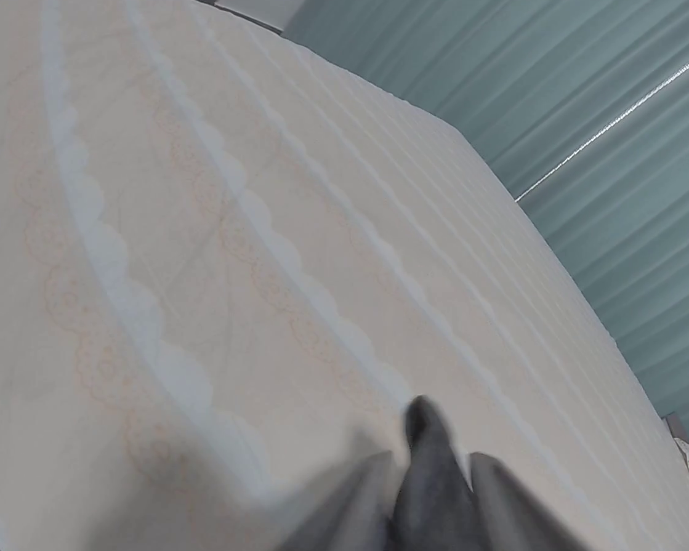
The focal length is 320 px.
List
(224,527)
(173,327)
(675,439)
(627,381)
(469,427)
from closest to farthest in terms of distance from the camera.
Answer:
(224,527) < (173,327) < (469,427) < (627,381) < (675,439)

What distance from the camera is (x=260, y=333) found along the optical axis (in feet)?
0.44

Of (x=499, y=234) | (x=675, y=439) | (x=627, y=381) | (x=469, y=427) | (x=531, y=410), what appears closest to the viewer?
(x=469, y=427)

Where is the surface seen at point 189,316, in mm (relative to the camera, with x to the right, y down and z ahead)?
(-59, 15, 121)

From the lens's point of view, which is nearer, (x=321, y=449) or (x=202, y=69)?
(x=321, y=449)

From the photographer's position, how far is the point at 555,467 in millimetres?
192

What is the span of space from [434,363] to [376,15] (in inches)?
73.33

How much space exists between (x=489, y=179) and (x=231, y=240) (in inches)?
32.82

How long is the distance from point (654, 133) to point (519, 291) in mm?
1158

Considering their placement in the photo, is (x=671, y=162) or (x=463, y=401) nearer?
(x=463, y=401)

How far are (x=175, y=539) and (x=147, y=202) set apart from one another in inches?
5.05

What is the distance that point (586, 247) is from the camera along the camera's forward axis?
105.3cm

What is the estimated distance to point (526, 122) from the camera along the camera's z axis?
1.11 m

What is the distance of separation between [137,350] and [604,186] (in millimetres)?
1426

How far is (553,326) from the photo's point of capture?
0.40 meters

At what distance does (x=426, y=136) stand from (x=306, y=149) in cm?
42.8

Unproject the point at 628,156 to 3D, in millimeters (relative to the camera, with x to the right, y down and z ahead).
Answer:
(1054, -495, 883)

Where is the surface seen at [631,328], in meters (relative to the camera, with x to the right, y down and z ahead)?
(1.199, 0.216, 0.993)

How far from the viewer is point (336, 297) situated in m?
0.17

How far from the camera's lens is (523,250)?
561 millimetres

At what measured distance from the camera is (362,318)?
176 millimetres

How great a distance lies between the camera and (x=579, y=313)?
614mm

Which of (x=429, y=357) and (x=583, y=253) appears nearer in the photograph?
(x=429, y=357)
